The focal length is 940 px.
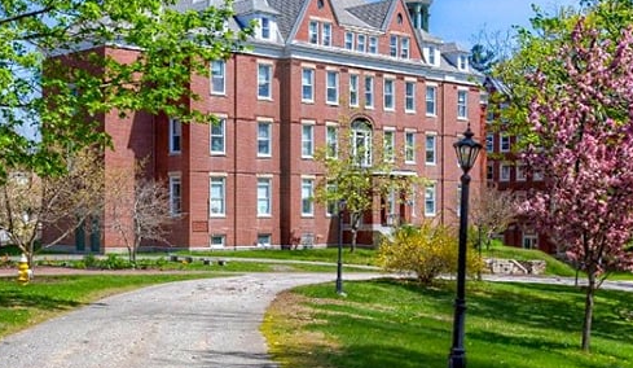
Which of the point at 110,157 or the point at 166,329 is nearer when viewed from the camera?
the point at 166,329

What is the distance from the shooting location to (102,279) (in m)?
28.9

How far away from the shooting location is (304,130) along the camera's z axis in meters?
54.9

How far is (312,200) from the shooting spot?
5181 cm

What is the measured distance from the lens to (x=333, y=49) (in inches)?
2195

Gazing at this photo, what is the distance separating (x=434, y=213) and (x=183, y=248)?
19.4 m

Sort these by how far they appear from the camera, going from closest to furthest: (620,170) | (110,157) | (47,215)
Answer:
(620,170)
(47,215)
(110,157)

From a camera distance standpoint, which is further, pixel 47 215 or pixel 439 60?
pixel 439 60

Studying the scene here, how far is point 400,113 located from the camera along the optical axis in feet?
196

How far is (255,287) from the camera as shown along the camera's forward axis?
29.1 metres

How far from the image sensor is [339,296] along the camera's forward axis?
2666 cm

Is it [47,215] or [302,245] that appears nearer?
[47,215]

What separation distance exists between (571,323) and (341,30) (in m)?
33.9

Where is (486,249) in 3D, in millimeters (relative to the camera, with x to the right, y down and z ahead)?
(9804, 3777, 54124)

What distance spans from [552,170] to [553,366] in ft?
12.6

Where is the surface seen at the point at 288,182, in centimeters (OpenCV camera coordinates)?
(-165, -11, 5434)

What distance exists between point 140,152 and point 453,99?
23148 millimetres

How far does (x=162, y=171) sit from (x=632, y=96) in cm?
3657

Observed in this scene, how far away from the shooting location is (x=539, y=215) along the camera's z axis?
1839 cm

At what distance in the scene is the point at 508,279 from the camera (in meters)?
42.5

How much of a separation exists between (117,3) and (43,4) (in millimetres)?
1614

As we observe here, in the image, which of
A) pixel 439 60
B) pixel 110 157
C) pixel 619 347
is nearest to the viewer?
pixel 619 347

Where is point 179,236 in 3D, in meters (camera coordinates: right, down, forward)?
(-7.41, 2.83, 50.76)
